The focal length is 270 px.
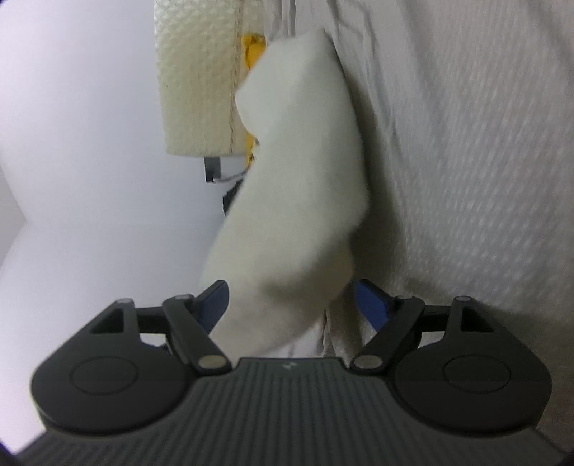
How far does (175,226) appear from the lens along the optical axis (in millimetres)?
1622

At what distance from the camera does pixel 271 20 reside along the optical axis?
0.541 metres

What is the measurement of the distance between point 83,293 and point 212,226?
95.4cm

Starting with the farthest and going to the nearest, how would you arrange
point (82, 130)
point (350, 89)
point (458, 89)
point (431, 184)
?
point (82, 130), point (350, 89), point (431, 184), point (458, 89)

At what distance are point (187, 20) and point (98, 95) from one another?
0.650 metres

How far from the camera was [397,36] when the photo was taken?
4.86 inches

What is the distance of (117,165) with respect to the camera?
1322 millimetres

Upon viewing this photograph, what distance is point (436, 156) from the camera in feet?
0.390

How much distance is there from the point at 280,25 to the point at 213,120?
726mm

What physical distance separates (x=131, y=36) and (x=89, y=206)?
118.0cm

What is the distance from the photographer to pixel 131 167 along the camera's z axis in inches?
53.55

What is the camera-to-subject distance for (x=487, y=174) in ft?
0.287

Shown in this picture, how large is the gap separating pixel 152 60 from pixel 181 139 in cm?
45.2

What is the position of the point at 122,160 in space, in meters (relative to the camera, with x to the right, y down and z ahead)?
(-1.017, -0.375, 1.309)

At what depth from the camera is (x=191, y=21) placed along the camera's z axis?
2.629 ft

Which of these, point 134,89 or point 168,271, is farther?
point 168,271

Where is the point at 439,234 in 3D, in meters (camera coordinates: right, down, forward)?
(0.074, 0.006, 0.121)

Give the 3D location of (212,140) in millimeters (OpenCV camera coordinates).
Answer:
(-411, -418, 1249)

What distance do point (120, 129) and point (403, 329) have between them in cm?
158.3

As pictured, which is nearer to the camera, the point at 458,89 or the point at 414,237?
the point at 458,89

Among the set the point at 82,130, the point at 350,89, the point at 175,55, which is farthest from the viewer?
the point at 82,130

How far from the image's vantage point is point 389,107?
0.500ft

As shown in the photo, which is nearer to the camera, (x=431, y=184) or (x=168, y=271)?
(x=431, y=184)
